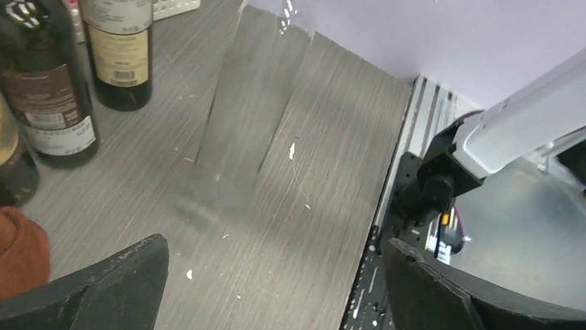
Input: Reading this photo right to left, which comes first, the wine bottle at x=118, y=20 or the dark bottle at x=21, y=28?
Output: The wine bottle
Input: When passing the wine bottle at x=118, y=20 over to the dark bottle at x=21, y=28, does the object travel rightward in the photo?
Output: No
